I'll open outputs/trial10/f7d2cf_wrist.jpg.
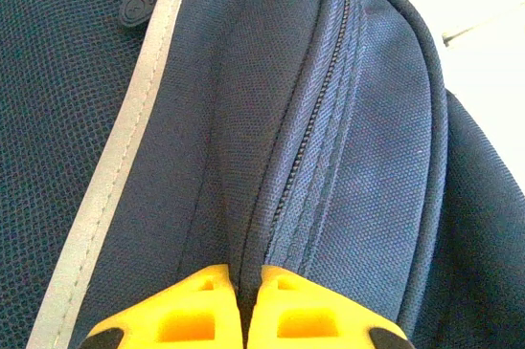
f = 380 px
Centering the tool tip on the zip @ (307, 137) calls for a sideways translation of 1.6 centimeters right.
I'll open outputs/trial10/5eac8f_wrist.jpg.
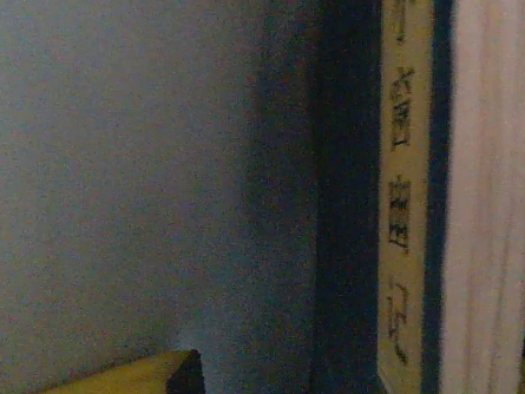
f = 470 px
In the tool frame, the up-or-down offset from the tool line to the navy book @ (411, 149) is 5.1 centimeters up.
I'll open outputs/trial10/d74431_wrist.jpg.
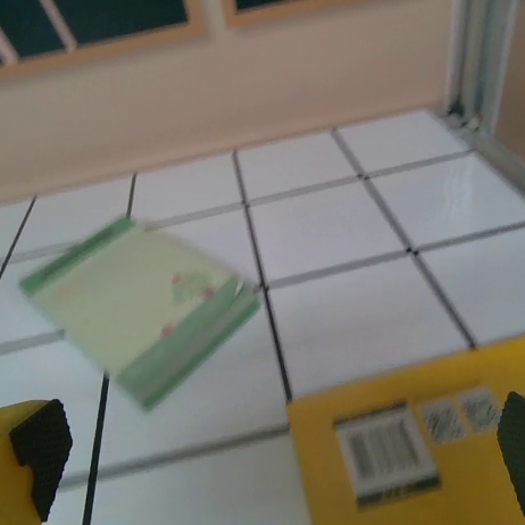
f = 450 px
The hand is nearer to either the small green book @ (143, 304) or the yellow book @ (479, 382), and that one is the yellow book.
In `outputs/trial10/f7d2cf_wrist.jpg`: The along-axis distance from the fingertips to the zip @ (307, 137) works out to 1.3 centimeters.
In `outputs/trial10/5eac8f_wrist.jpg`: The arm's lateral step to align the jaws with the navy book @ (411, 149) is 1.1 centimeters right.
